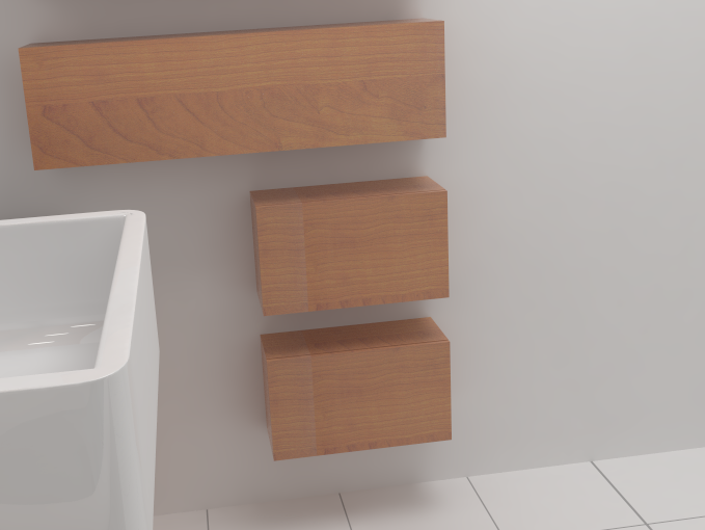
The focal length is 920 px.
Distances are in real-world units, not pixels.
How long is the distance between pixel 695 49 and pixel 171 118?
1.24 metres

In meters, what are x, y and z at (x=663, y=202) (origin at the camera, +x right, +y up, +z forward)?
(0.76, 0.15, 2.29)

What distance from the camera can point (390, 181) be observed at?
2.12 m

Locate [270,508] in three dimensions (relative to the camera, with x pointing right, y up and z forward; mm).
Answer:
(-204, -599, 2297)

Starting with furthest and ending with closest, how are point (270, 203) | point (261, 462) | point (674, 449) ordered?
1. point (674, 449)
2. point (261, 462)
3. point (270, 203)

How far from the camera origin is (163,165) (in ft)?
6.68

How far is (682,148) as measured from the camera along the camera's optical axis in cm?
226

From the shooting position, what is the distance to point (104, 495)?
2.76ft

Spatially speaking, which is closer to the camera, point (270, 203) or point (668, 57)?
point (270, 203)

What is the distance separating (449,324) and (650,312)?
523 mm

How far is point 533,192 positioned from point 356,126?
53 centimetres

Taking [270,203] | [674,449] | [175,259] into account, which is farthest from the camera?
[674,449]

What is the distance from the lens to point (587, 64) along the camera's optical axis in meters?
2.15

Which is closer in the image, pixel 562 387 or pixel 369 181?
pixel 369 181

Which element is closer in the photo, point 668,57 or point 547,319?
point 668,57

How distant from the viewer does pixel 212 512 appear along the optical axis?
2286 millimetres

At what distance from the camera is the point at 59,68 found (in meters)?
1.78

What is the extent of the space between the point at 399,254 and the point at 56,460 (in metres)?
1.27

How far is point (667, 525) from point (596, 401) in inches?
13.8

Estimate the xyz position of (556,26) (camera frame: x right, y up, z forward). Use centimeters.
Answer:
(47, 55, 211)

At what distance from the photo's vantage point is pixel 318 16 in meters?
2.00

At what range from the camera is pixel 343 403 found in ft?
6.90

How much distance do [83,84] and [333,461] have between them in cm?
111
